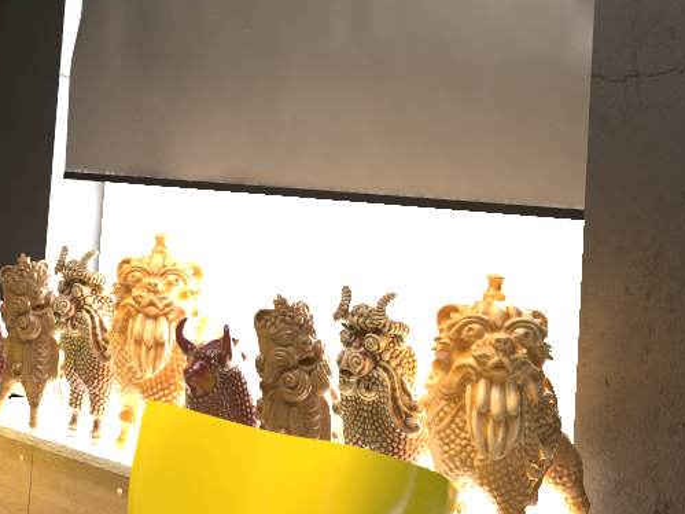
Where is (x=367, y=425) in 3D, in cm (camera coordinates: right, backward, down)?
(5, -301, 40)

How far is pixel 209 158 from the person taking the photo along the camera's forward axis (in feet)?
13.6

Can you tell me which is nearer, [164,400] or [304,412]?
[304,412]

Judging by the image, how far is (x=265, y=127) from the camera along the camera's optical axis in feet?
13.1

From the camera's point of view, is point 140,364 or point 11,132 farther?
point 11,132

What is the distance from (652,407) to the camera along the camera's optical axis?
9.82ft

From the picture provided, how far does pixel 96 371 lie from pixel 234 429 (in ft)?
4.31

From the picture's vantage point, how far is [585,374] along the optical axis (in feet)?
10.1

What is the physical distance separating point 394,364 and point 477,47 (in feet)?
3.42

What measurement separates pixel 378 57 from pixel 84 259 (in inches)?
42.5

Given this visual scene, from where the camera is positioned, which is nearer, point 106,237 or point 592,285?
point 592,285

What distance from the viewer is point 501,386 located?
2700 millimetres

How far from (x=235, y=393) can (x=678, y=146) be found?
1.27m

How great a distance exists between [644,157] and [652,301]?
0.34 meters

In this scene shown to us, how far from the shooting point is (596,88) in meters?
3.06

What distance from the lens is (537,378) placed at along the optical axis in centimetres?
272

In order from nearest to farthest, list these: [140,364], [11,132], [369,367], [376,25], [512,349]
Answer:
[512,349]
[369,367]
[140,364]
[376,25]
[11,132]

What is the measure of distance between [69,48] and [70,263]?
1365 millimetres

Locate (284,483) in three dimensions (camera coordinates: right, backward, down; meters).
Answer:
(-0.11, -2.32, 0.41)

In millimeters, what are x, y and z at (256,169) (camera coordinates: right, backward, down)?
(-286, -4027, -287)

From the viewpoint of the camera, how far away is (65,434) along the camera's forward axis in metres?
3.75

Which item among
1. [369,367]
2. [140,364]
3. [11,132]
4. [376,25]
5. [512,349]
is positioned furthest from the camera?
[11,132]

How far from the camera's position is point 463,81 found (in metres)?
3.53
